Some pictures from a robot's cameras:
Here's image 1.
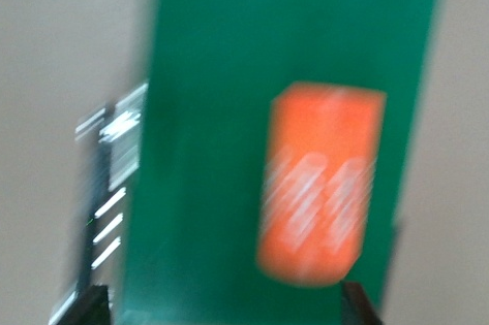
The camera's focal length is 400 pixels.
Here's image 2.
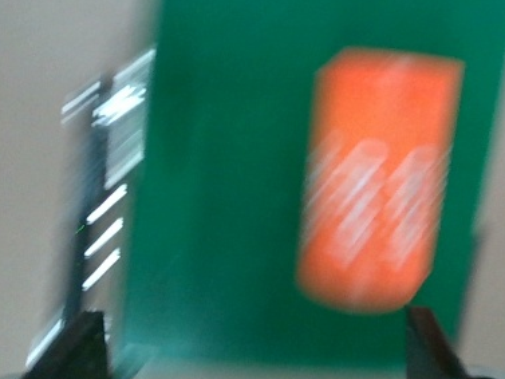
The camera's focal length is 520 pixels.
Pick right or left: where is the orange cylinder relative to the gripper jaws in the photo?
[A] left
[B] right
B

